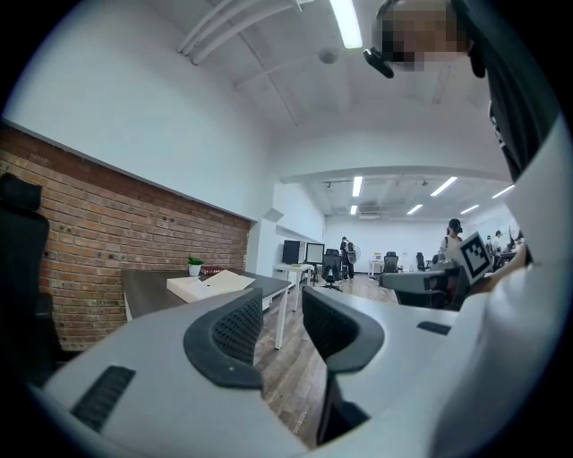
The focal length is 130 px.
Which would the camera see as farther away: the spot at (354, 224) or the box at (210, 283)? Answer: the spot at (354, 224)
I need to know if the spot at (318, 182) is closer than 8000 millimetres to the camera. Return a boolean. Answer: True
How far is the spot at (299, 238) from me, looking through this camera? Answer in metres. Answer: 3.727 metres.
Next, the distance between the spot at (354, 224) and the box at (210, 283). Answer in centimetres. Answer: About 590.6 centimetres apart.
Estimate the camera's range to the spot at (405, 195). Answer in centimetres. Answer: About 387.6 centimetres from the camera.
